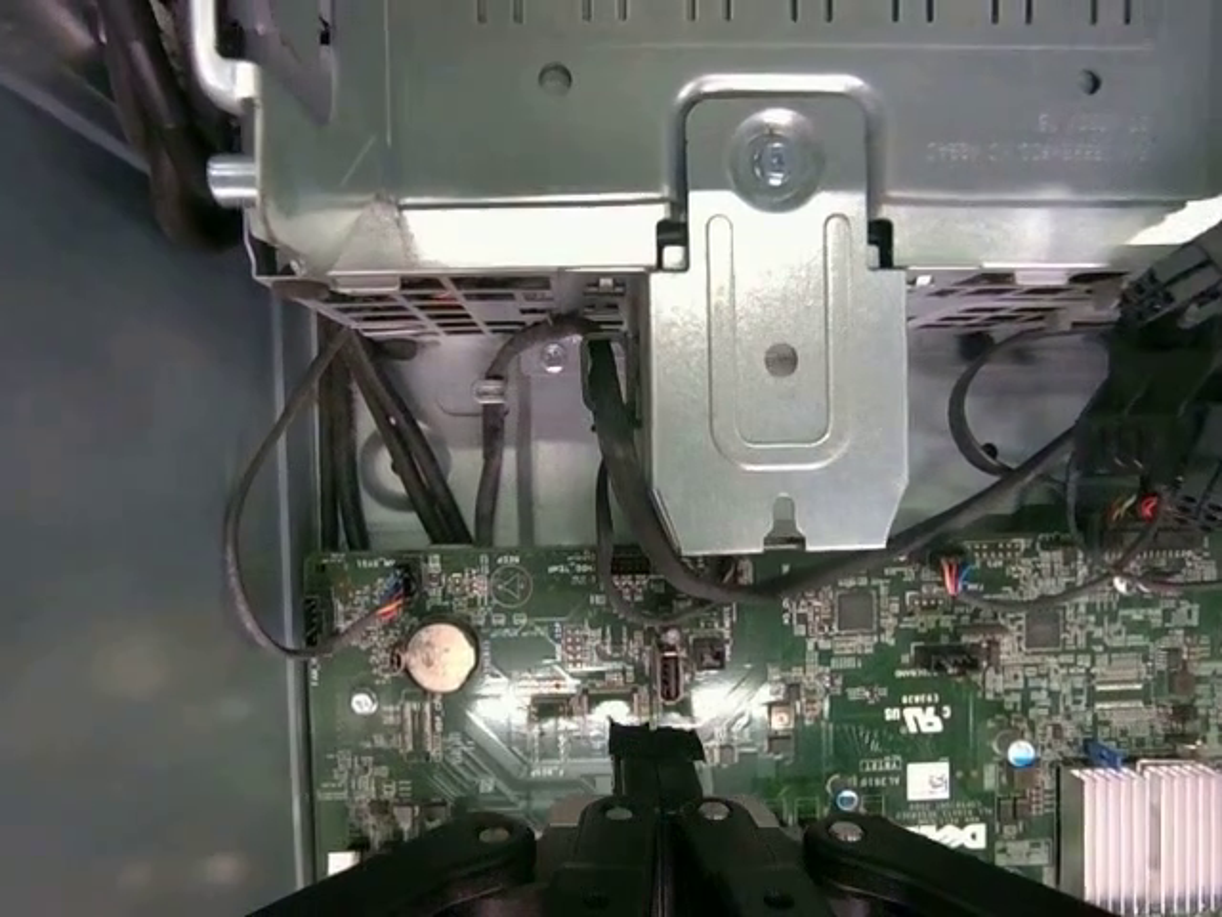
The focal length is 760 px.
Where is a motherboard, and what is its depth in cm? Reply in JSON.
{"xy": [863, 696], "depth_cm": 23.0}
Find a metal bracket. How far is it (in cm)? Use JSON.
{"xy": [774, 339], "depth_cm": 14.2}
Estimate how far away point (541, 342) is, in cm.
23.2
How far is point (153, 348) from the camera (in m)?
0.152
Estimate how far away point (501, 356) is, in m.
0.226
